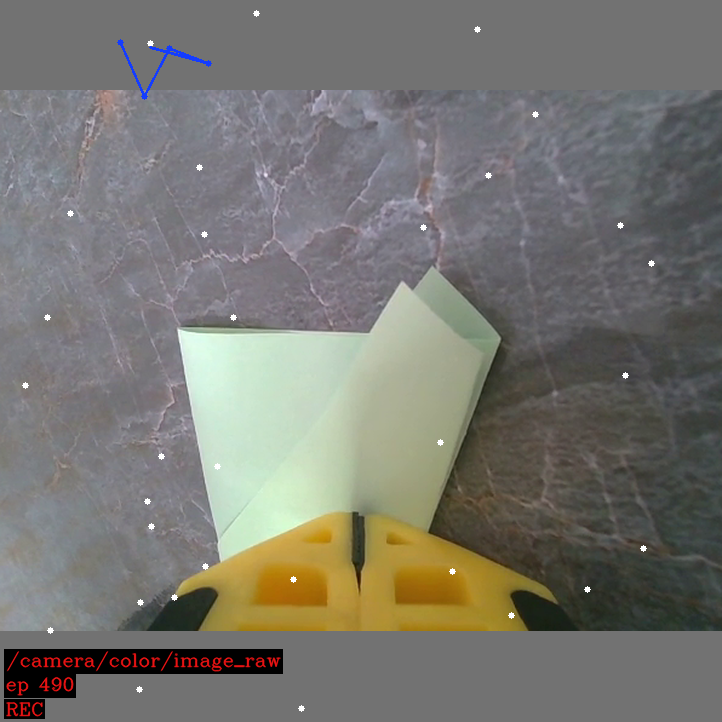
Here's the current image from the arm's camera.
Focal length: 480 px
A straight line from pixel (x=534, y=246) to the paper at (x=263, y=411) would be 66mm long.
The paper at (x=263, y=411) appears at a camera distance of 103mm.
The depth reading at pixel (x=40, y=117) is 127mm.
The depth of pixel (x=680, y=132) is 49mm.
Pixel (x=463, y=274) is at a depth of 68mm.
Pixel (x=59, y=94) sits 119mm from the camera.
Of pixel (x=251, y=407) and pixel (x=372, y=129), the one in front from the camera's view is pixel (x=372, y=129).
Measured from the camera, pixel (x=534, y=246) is 61mm away.
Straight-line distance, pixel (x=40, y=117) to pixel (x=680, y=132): 150mm.
